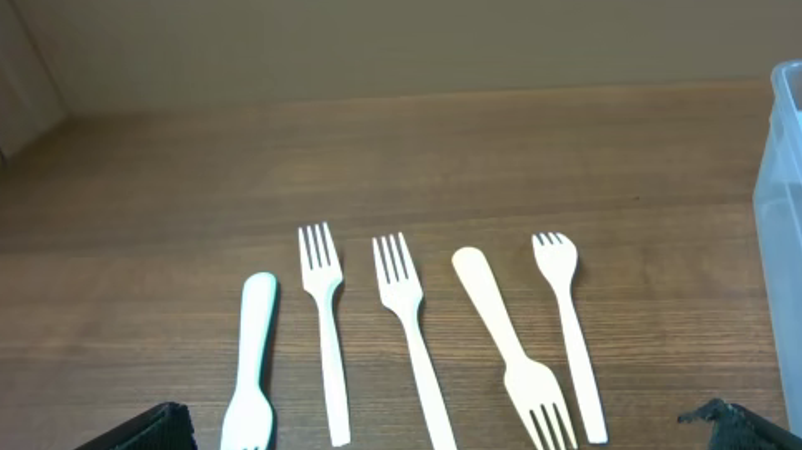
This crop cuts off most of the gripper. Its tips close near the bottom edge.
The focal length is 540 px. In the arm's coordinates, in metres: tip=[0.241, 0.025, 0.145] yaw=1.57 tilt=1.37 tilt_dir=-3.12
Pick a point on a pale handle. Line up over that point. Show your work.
Pale handle: at (470, 261)
Going straight down, the gripper lands: below the image
Gap right in the image ≈ -0.002 m
Gap up in the image ≈ 0.229 m
Image right, in the arm's axes = (cos(yaw), sin(yaw)) = (cos(1.57), sin(1.57)) = (0.001, 1.000)
Image up, in the arm's axes = (-sin(yaw), cos(yaw)) = (-1.000, 0.001)
Move = gap right * image right + gap up * image up = -0.002 * (0.001, 1.000) + 0.229 * (-1.000, 0.001) = (-0.229, -0.002) m
New position = tip + move = (0.241, 0.025) + (-0.229, -0.002) = (0.012, 0.023) m
Distance to move = sqrt((-0.229)^2 + (-0.002)^2) = 0.229 m
Lined up already (within 0.02 m)? 0.229 >= 0.02, so no
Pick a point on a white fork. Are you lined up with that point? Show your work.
White fork: at (322, 271)
Going straight down, the gripper lands: below the image
Gap right in the image ≈ -0.105 m
Gap up in the image ≈ 0.228 m
Image right, in the arm's axes = (cos(yaw), sin(yaw)) = (cos(1.57), sin(1.57)) = (0.001, 1.000)
Image up, in the arm's axes = (-sin(yaw), cos(yaw)) = (-1.000, 0.001)
Move = gap right * image right + gap up * image up = -0.105 * (0.001, 1.000) + 0.228 * (-1.000, 0.001) = (-0.228, -0.105) m
New position = tip + move = (0.241, 0.025) + (-0.228, -0.105) = (0.013, -0.080) m
Distance to move = sqrt((-0.228)^2 + (-0.105)^2) = 0.251 m
Lined up (within 0.02 m)? 0.251 >= 0.02, so no
